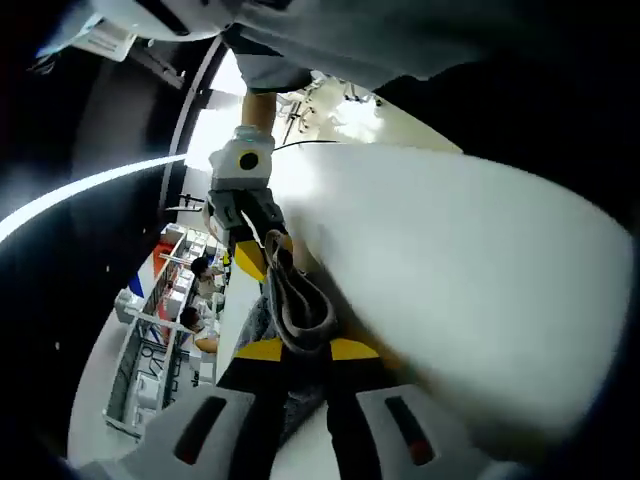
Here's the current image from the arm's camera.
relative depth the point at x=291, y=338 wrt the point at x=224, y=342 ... -65.0 cm.
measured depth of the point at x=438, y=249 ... 7.7 cm.
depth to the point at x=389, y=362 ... 8.3 cm.
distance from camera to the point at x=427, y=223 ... 8.6 cm.
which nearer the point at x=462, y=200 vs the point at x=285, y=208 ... The point at x=462, y=200.
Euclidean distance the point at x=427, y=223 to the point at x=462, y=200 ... 2.0 cm.
